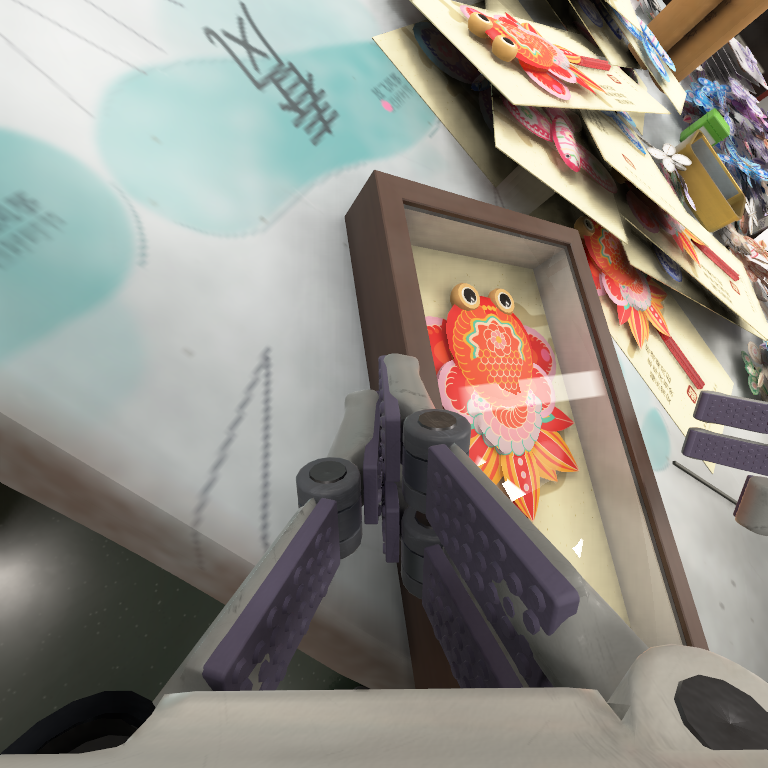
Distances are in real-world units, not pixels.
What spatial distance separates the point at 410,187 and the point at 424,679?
0.825 feet

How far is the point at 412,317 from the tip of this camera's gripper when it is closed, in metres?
0.09

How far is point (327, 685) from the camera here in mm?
819

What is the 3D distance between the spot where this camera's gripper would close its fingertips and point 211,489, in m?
0.09

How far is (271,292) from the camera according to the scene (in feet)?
0.70

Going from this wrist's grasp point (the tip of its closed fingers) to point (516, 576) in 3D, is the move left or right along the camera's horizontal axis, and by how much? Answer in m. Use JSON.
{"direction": "right", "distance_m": 0.019}

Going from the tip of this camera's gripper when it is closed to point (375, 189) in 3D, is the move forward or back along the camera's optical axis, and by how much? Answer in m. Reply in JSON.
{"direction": "forward", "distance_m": 0.088}

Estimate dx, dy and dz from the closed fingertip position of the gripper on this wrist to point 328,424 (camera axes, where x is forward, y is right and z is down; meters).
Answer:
(0.078, -0.028, 0.005)

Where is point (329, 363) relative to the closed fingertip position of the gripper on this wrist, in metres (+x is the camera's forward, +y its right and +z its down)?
(0.088, -0.029, -0.027)

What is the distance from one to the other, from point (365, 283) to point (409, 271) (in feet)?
0.10

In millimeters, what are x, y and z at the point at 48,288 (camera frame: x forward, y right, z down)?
(164, -138, -39)

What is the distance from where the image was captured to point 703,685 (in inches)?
1.45

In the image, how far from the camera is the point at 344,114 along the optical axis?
280mm

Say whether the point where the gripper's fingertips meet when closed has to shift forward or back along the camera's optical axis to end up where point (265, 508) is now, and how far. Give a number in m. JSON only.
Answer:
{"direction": "forward", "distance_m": 0.051}

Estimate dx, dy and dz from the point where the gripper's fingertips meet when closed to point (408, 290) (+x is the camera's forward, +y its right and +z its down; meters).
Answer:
(0.075, 0.013, -0.064)

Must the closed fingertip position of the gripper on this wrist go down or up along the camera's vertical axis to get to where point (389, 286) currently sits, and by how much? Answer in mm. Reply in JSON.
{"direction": "up", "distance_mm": 67}

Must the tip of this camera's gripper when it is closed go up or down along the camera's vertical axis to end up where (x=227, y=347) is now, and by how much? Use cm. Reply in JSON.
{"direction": "up", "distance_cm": 3.4}

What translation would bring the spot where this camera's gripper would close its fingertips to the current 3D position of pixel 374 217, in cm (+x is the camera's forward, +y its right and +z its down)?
(8.9, -0.4, -10.7)

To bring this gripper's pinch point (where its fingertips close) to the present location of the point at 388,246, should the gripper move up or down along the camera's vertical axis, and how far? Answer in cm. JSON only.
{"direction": "up", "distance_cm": 8.8}

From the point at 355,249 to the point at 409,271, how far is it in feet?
0.16
